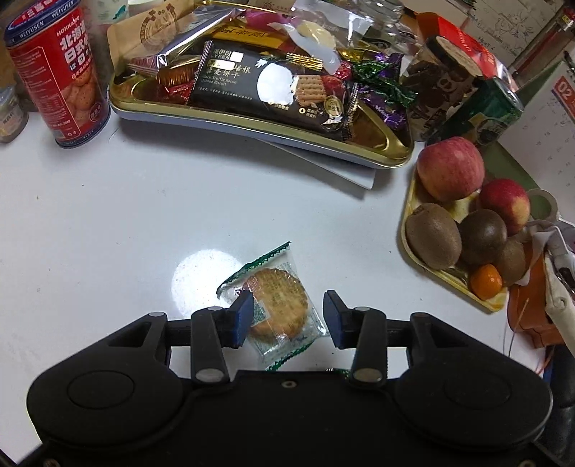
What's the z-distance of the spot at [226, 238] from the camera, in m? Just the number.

0.210

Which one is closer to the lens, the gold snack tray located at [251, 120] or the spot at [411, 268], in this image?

gold snack tray located at [251, 120]

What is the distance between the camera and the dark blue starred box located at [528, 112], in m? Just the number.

no dark blue starred box in view

